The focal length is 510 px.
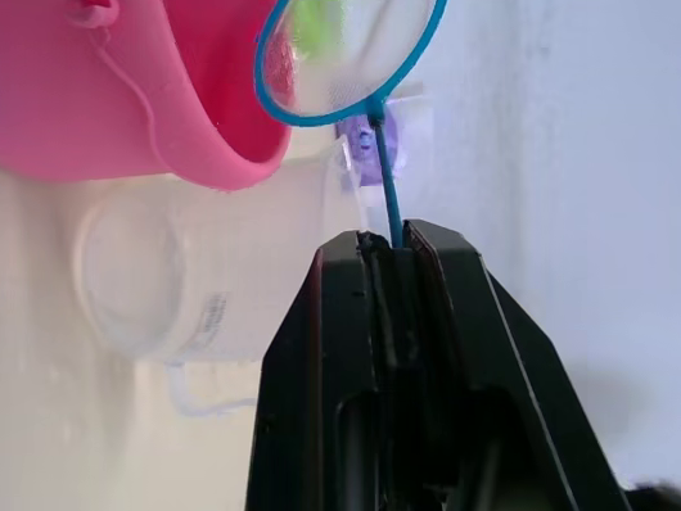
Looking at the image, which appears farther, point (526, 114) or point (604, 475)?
point (526, 114)

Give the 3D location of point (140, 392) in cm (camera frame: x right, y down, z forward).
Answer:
(-11.0, 7.6, 27.6)

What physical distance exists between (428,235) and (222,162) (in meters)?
0.097

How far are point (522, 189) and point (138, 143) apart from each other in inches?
27.81

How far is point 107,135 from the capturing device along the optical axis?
6.23 inches

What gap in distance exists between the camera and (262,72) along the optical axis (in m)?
0.149

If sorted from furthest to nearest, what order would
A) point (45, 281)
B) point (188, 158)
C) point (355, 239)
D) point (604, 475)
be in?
point (45, 281) > point (188, 158) > point (355, 239) > point (604, 475)

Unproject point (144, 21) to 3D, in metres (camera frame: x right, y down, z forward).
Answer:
(-0.048, -0.058, 0.124)

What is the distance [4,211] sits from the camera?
0.676ft

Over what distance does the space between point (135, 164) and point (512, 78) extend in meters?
0.683

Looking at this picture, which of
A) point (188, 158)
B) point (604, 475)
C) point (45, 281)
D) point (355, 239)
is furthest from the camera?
point (45, 281)

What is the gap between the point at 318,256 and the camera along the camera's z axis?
80 mm

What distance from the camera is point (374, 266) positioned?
7.7 centimetres

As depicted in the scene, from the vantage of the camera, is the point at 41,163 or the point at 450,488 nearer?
the point at 450,488

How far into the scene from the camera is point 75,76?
0.142 metres

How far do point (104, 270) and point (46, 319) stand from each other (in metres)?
0.034

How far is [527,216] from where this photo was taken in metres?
0.783

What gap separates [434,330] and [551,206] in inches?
30.39

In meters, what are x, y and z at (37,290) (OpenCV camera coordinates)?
(-0.134, 0.016, 0.221)

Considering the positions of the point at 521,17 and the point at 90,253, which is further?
the point at 521,17

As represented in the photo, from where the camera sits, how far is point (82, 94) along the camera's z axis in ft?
0.479

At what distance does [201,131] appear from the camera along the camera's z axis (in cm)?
14.7

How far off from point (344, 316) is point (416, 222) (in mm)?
37
